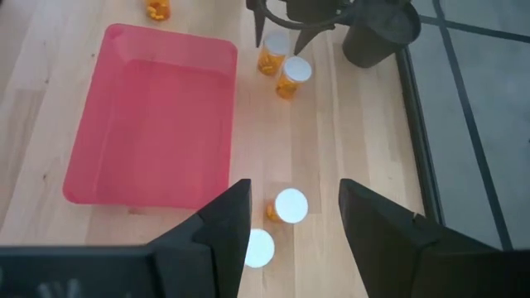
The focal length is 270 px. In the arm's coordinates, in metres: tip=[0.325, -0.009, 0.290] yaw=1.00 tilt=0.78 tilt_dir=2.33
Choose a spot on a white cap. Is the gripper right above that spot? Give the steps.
White cap: at (260, 249)
Going straight down, the gripper lands at: (222, 239)
Offset right in the image: about 0.040 m
Offset up in the image: about -0.015 m
Image right, in the arm's axes = (cos(yaw), sin(yaw)) = (cos(1.00), sin(1.00)) = (0.540, 0.841)
Image up, in the arm's axes = (-sin(yaw), cos(yaw)) = (-0.841, 0.540)
Move = offset right * image right + offset up * image up = 0.040 * (0.540, 0.841) + (-0.015) * (-0.841, 0.540) = (0.034, 0.026) m
Goal = tip + move = (0.325, -0.009) + (0.034, 0.026) = (0.359, 0.017) m
Length of the move = sqrt(0.034^2 + 0.026^2) = 0.043 m
Lined up (within 0.02 m)? 0.043 >= 0.02, so no
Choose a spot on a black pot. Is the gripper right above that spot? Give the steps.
Black pot: at (370, 44)
Going straight down, the gripper lands at: (222, 239)
Offset right in the image: about 0.229 m
Offset up in the image: about 0.322 m
Image right, in the arm's axes = (cos(yaw), sin(yaw)) = (cos(1.00), sin(1.00)) = (0.540, 0.841)
Image up, in the arm's axes = (-sin(yaw), cos(yaw)) = (-0.841, 0.540)
Move = offset right * image right + offset up * image up = 0.229 * (0.540, 0.841) + 0.322 * (-0.841, 0.540) = (-0.147, 0.366) m
Goal = tip + move = (0.325, -0.009) + (-0.147, 0.366) = (0.178, 0.357) m
Length of the move = sqrt((-0.147)^2 + 0.366^2) = 0.394 m
Lined up (within 0.02 m)? 0.394 >= 0.02, so no
